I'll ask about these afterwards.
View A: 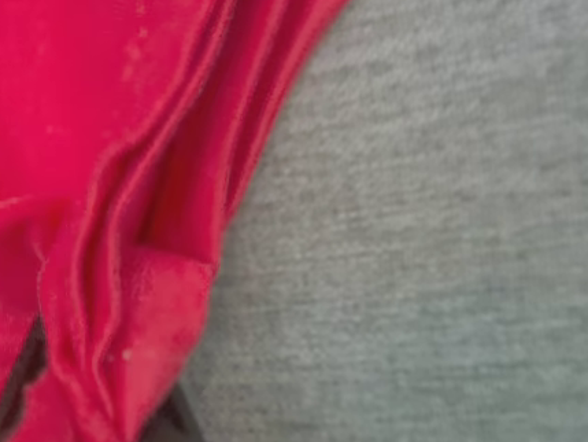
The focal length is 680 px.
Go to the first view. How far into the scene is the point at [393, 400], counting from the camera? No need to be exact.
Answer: approx. 88 millimetres
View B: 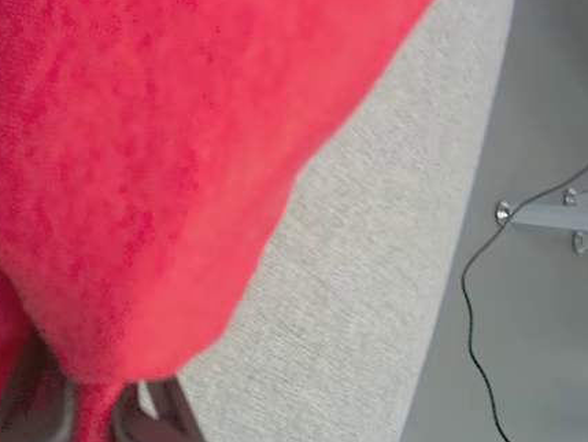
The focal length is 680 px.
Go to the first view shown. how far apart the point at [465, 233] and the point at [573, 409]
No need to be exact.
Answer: approx. 23 millimetres
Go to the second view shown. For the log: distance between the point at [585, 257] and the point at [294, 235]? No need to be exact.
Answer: approx. 1240 millimetres
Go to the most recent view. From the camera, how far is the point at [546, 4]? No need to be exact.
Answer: approx. 1344 millimetres
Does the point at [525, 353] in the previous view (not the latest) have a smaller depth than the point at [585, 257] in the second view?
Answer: yes
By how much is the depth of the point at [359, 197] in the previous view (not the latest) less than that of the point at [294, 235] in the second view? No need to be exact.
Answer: 187 millimetres
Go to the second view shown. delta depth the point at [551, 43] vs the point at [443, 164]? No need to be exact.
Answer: approx. 1006 millimetres
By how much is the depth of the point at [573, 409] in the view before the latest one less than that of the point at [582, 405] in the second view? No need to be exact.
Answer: 1278 millimetres
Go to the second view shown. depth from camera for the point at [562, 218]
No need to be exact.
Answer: approx. 1283 millimetres
